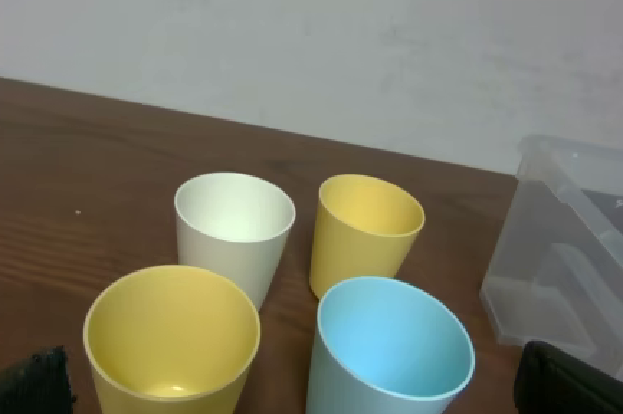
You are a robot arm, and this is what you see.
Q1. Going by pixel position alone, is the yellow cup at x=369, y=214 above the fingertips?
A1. Yes.

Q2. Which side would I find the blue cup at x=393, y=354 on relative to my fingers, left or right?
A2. My answer: right.

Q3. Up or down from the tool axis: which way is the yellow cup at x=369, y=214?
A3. Move the gripper down.

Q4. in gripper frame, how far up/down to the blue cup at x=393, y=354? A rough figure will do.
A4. Shift 5in down.

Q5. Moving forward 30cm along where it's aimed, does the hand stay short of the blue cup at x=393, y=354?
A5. No.

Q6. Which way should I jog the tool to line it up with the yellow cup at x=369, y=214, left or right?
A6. Looks like right.

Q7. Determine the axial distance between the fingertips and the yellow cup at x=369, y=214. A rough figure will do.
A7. Roughly 10in.

